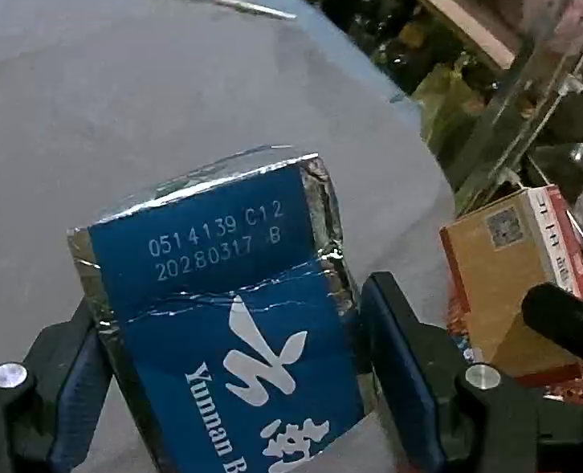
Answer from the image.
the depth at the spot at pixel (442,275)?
14.1 inches
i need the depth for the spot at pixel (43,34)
16.3 inches
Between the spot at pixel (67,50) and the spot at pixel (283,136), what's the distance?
8.8 inches
